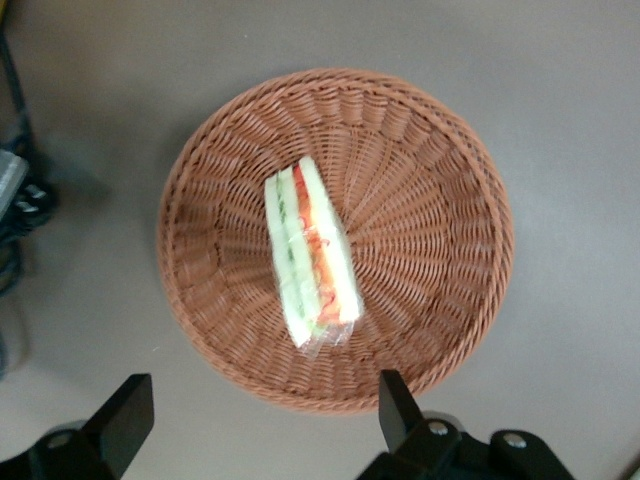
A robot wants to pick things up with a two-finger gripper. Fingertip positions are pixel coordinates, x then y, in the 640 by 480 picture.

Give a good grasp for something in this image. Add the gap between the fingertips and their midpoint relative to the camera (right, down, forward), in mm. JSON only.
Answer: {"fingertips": [[265, 303], [375, 279]], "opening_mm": 82, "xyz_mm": [-2, 34, 282]}

